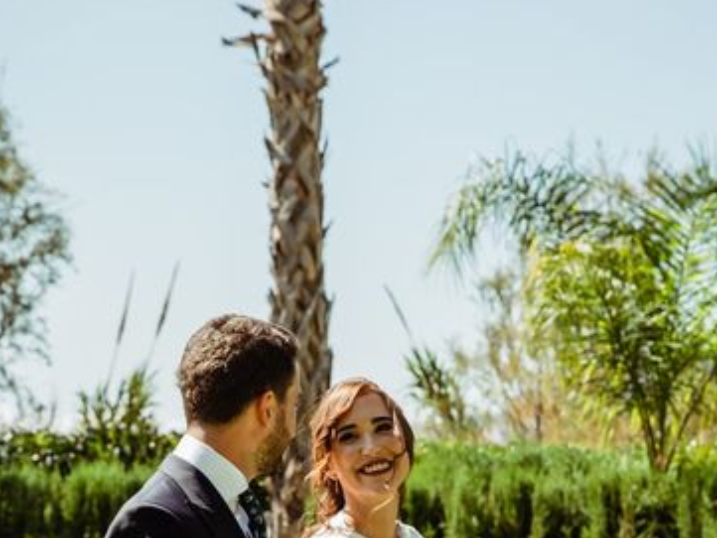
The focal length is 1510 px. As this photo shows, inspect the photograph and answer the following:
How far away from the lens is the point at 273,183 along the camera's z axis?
768 centimetres

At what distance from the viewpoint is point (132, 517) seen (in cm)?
293

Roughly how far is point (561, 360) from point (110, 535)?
6.41 m

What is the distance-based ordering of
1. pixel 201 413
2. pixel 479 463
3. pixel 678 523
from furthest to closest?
pixel 479 463 → pixel 678 523 → pixel 201 413

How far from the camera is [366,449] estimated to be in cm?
404

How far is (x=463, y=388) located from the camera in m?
18.1

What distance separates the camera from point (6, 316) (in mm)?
21085

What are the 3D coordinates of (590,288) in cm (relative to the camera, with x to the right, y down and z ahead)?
(136, 12, 882)

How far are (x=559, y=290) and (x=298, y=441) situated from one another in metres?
2.17

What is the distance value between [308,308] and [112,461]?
9.72 ft

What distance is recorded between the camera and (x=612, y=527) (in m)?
7.83

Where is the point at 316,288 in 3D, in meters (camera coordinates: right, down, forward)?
(-0.21, 0.10, 7.63)

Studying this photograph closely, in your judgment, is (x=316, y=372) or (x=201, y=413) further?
(x=316, y=372)

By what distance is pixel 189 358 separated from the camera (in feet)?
10.2

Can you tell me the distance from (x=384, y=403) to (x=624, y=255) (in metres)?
5.08

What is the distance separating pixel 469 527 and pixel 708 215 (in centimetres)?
258

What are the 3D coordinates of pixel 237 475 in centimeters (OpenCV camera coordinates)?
(-25, 42, 309)

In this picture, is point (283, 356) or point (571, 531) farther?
point (571, 531)

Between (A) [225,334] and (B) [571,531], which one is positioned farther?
(B) [571,531]

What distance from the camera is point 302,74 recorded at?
7660mm

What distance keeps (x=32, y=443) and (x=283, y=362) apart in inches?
313

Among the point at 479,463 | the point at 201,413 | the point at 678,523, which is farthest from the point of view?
the point at 479,463

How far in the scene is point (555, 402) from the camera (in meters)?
16.8
